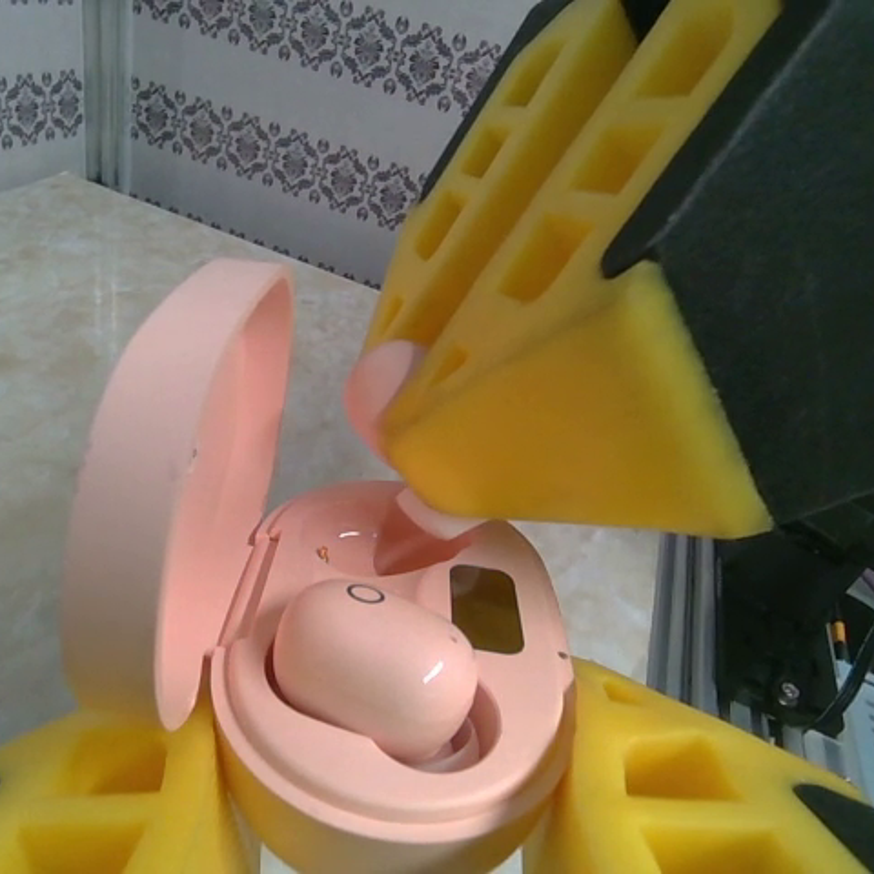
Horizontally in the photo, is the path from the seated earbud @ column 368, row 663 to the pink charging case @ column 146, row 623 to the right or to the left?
left
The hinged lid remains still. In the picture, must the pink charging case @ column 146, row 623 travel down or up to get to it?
up
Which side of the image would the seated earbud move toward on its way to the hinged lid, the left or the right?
left
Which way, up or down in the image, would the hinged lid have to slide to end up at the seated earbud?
down
